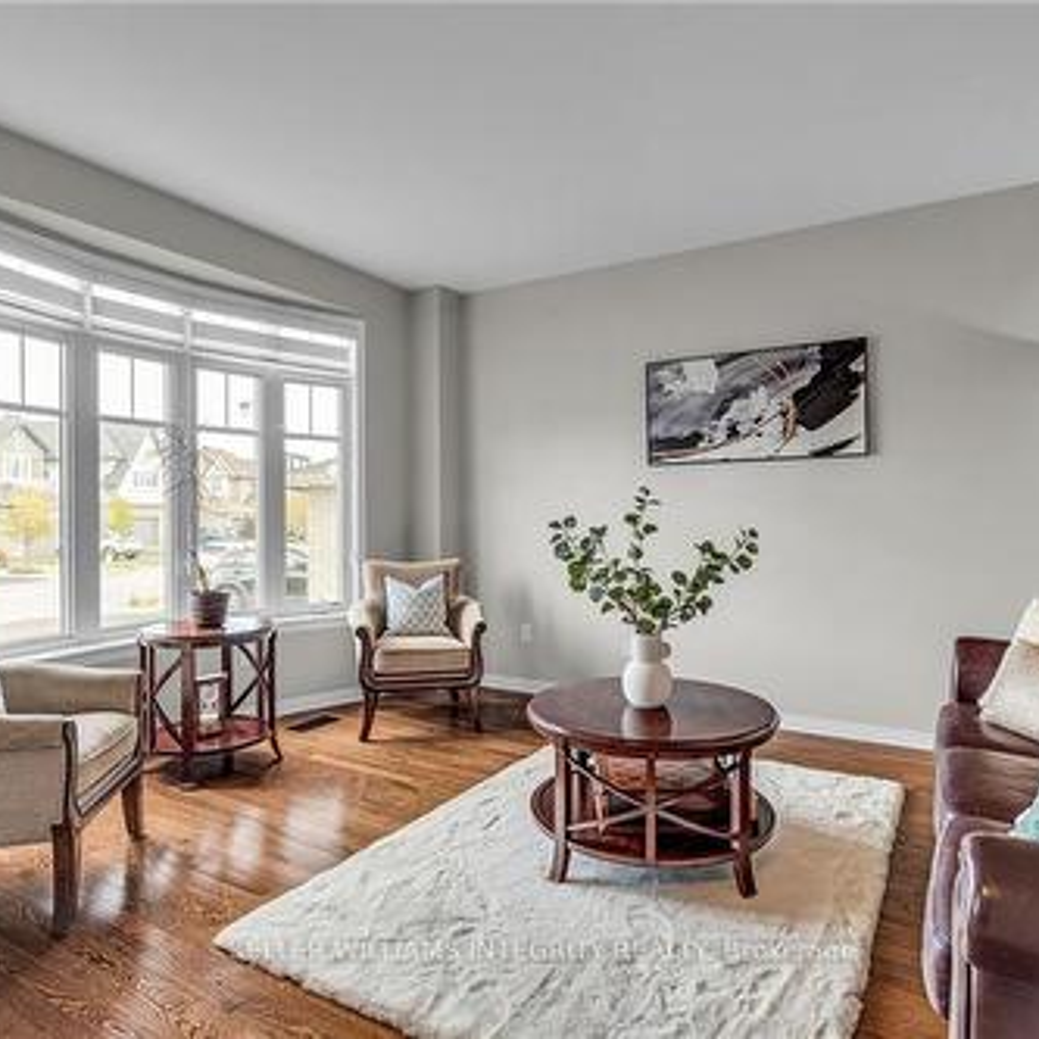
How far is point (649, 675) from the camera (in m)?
2.402
